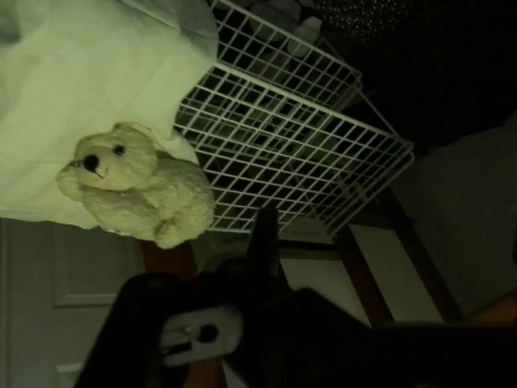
How far off is the white fluffy toy seen at (143, 190) from whoever took this picture?
Answer: 43.5 cm
What's the biggest dimension of the white fluffy toy seen at (143, 190)?
Answer: 16.0 cm
What width must the gripper clear to close on the white fluffy toy seen at (143, 190)?
Answer: 10.0 cm
